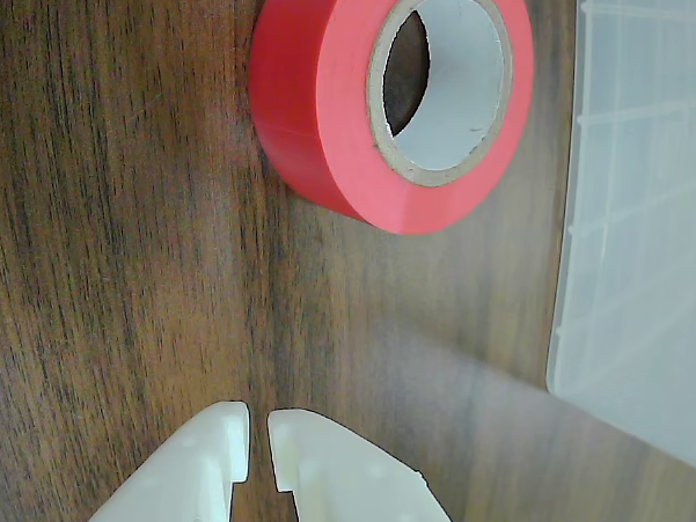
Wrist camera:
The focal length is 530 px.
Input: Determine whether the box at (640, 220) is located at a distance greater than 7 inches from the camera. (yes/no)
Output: Yes.
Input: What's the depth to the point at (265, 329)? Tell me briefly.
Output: Maybe 6.4 inches.
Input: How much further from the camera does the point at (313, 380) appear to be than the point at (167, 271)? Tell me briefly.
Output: About 1.7 inches further away.
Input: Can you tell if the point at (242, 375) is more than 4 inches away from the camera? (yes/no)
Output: Yes.
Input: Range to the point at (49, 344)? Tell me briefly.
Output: 4.9 inches.
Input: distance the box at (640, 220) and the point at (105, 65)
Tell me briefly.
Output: Looks like 10.2 inches.
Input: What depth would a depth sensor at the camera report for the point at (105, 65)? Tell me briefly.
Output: Around 4.4 inches.
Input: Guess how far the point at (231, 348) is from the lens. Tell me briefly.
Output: Close to 6.2 inches.
